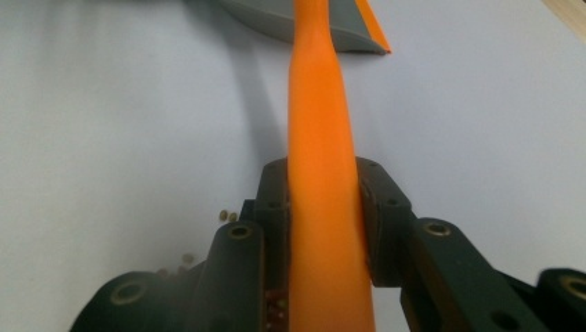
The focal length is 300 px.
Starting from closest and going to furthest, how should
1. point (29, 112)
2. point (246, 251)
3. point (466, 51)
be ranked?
point (246, 251) → point (29, 112) → point (466, 51)

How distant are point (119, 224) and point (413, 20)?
10.68 inches

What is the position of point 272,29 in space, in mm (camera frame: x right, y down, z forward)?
(-14, -97, 214)

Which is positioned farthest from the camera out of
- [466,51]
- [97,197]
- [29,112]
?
[466,51]

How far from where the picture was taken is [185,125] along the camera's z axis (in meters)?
0.181

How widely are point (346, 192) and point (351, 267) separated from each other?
0.021 m

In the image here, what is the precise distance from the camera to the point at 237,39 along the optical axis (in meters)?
0.225

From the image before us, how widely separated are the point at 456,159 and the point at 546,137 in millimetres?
74

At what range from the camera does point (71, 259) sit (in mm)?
137

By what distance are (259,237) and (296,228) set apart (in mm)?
17

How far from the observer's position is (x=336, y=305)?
7.0 cm

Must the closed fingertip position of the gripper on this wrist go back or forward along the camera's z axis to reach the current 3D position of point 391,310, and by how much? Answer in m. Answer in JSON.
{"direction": "forward", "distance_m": 0.023}

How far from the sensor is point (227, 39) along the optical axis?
0.735 ft

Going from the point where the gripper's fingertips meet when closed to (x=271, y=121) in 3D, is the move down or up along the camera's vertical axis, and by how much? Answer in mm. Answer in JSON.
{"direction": "up", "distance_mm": 34}

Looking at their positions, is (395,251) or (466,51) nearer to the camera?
(395,251)

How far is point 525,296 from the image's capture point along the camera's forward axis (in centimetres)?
6.0

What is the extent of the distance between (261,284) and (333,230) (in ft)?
0.101

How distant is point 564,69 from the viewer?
243 millimetres

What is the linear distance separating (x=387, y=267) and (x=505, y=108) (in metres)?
0.200

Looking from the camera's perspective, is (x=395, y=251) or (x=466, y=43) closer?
(x=395, y=251)

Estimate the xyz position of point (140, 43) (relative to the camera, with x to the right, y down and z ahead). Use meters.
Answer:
(-0.109, -0.087, 0.213)

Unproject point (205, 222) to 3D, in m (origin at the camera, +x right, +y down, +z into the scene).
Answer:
(-0.044, 0.029, 0.152)

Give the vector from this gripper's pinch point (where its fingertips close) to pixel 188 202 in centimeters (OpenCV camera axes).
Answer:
(-6.3, 1.3, 4.4)

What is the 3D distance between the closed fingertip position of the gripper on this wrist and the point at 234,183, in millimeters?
66

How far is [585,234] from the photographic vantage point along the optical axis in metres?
0.168

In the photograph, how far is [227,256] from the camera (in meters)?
0.062

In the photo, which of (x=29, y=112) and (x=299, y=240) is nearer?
(x=299, y=240)
